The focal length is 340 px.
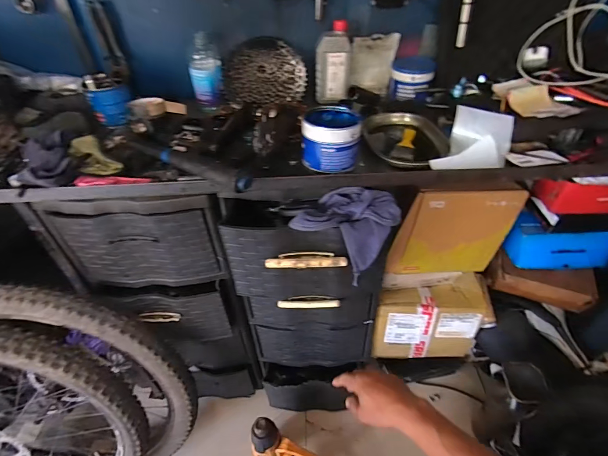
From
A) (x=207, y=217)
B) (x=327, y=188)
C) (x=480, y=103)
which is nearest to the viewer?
(x=327, y=188)

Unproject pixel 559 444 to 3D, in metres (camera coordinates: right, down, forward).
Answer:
(0.612, 0.518, 0.807)

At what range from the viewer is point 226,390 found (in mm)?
1084

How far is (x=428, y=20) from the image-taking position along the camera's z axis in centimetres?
78.8

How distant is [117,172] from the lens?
61.0cm

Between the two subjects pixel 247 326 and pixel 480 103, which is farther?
pixel 247 326

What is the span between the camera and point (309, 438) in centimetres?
104.1

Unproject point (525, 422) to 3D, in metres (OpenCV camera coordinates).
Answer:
(0.537, 0.471, 0.816)

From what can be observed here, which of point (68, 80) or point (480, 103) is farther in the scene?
point (68, 80)

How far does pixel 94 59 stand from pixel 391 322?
1007mm

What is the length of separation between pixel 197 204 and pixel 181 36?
44.0 centimetres

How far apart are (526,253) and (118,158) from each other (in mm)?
963

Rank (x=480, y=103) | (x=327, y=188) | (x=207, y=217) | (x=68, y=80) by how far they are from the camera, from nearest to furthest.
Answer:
(x=327, y=188) < (x=207, y=217) < (x=480, y=103) < (x=68, y=80)

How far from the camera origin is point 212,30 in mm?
779

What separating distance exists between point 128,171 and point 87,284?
0.32m

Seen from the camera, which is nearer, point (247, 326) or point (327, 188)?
point (327, 188)

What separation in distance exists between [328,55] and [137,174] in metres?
0.50

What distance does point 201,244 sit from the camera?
689 mm

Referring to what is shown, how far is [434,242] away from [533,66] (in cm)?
47.0

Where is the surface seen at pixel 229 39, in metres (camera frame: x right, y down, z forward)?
(-0.178, -0.448, 0.801)

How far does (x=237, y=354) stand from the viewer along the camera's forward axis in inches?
39.89

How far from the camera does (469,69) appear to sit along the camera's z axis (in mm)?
822

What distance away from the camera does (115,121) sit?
785mm
